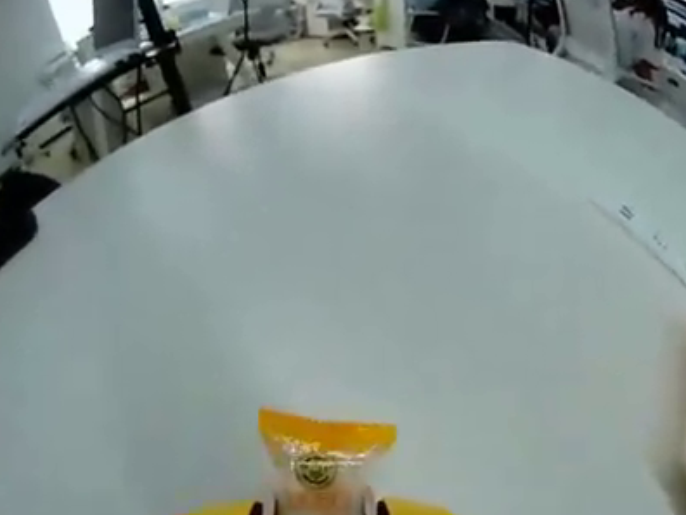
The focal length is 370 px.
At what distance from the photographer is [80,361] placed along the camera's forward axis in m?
0.193

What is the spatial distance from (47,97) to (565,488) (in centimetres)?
86.6

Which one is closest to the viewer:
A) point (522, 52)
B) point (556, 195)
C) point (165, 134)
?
point (556, 195)

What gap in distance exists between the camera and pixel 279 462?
11.2 cm

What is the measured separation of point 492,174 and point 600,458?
0.239 m

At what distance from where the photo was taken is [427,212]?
26.4 centimetres

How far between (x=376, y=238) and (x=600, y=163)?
0.292m

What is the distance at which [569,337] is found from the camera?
0.605ft

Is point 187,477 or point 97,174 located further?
point 97,174

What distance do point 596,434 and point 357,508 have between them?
138mm

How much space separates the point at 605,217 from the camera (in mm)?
262

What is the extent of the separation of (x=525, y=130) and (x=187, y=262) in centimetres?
37.3

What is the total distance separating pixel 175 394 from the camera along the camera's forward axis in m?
0.175

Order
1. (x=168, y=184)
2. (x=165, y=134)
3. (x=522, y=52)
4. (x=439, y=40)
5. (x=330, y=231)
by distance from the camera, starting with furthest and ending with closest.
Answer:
(x=439, y=40) > (x=522, y=52) > (x=165, y=134) > (x=168, y=184) > (x=330, y=231)

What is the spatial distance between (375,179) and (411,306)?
5.12 inches

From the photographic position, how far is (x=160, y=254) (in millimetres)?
257

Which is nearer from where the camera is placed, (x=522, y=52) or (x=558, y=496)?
(x=558, y=496)

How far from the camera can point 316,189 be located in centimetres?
29.2

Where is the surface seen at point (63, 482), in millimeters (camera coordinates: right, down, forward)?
(-163, 121, 134)

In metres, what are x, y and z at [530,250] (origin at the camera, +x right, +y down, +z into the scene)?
(0.131, -0.010, 0.235)

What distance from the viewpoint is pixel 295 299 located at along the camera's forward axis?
0.706ft

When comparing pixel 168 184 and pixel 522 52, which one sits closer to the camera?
pixel 168 184

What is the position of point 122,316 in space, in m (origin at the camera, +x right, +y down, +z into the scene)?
(-0.152, 0.035, 0.217)
